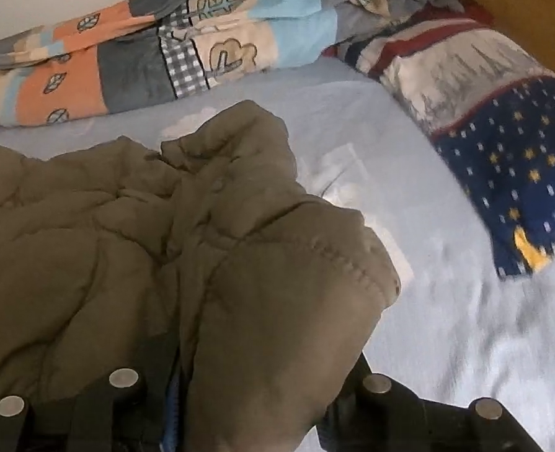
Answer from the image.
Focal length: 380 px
Is the point at (0, 381) set back farther from the camera than the point at (109, 59)? Write 1 for yes and 0 for no.
0
Tell me whether the point at (549, 282) is closer to the camera than the point at (65, 96). Write 1 for yes and 0 for no.
1
Is the distance from the camera to the point at (211, 72) smaller than the distance from the camera to the point at (479, 228)? Write 1 for yes and 0 for no.
0
Say the depth of the point at (346, 125). In mm, please. Number only.
550
